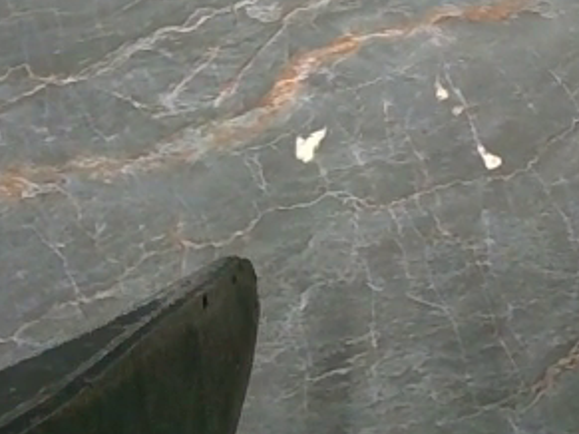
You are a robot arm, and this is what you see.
What depth does the camera see point (283,160) at (centimetres)? -> 23.2 centimetres
Does point (532,192) fall at a range of less than 13 centimetres from the camera? Write 1 for yes and 0 for no. -> 0
how far between point (231,110) and point (335,405)
I need it in centimetres. -> 8.6 centimetres
From the camera's point of view, how much farther is point (116,174) than point (335,405) (centimetres)? -> 3.8 centimetres
What is the Euclidean distance between point (532,192) and point (227,227) (centimetres)? -> 7.7 centimetres
Give me the range from the camera to point (227,227). I need it in centimetres. -> 22.6 centimetres
Depth estimate for point (482,98), please. I need it in centimetres. -> 22.9 centimetres
